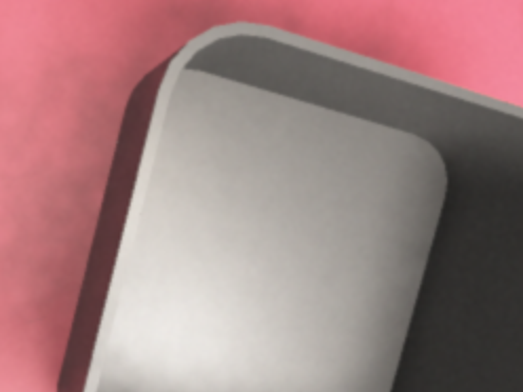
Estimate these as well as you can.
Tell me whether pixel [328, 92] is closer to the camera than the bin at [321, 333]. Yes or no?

yes

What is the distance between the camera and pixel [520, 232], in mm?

224

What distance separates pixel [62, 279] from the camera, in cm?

24.8

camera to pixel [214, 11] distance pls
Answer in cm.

25.4

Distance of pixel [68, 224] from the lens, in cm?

24.8

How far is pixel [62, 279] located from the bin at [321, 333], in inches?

3.2

